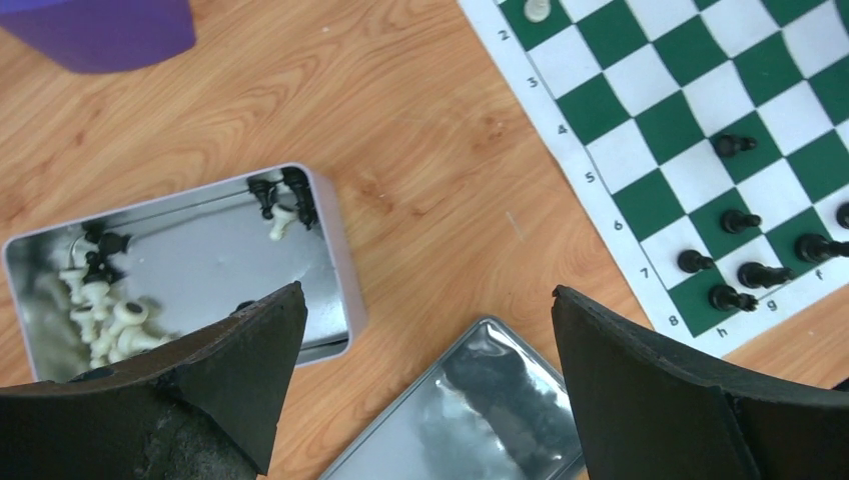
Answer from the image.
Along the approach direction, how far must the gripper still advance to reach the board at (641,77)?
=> Approx. 18.5 centimeters
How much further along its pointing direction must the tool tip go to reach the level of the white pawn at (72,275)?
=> Approx. 8.1 centimeters
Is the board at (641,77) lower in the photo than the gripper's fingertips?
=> No
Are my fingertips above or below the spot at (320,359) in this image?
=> Above
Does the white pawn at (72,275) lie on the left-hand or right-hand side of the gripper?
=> Left
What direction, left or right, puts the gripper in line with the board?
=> Right
